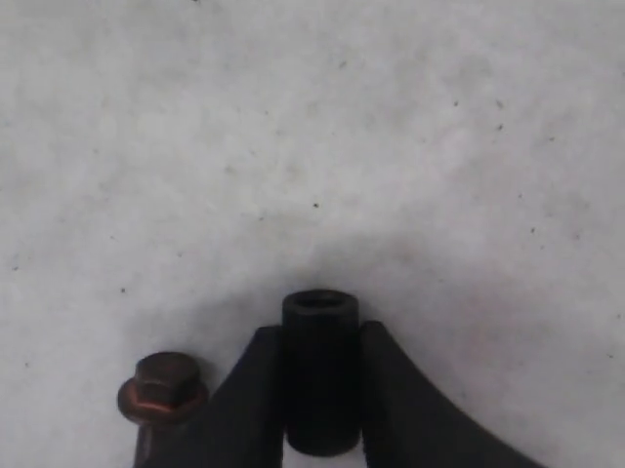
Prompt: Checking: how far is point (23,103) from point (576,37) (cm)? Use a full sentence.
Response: The direct distance between point (23,103) and point (576,37) works out to 13.3 cm.

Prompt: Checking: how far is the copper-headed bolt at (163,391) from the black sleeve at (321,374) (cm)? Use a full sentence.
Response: The direct distance between the copper-headed bolt at (163,391) and the black sleeve at (321,374) works out to 3.7 cm.

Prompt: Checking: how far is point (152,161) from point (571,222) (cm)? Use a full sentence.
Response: The direct distance between point (152,161) and point (571,222) works out to 10.6 cm.

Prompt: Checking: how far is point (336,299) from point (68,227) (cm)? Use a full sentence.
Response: The direct distance between point (336,299) and point (68,227) works out to 6.9 cm.

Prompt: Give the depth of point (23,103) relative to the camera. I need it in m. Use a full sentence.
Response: The estimated depth of point (23,103) from the camera is 0.116 m.

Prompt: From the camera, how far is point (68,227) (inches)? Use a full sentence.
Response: From the lens, point (68,227) is about 4.8 in away.

